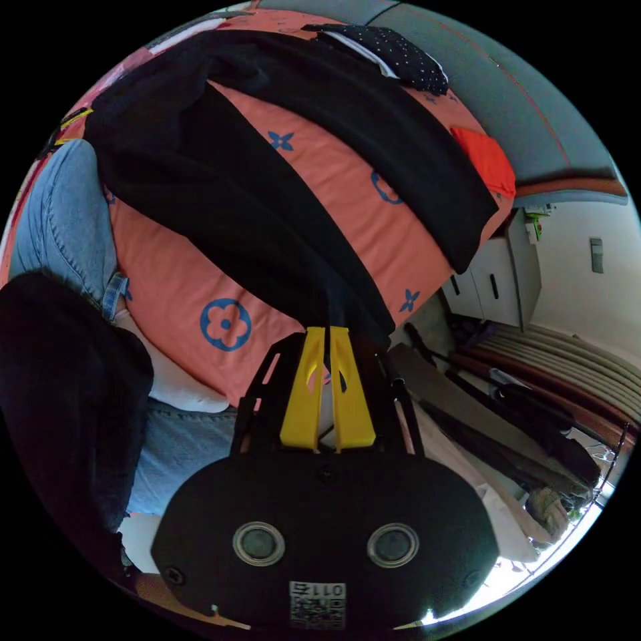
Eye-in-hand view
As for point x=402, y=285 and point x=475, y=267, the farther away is point x=475, y=267.
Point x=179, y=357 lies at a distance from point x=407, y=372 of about 30.0 in.
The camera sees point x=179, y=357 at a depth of 9.2 in.
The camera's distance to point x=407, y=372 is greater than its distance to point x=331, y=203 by 19.1 in.
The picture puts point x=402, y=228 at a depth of 10.4 in.
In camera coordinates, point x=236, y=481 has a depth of 1.6 in.
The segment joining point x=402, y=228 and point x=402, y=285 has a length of 3.7 in.
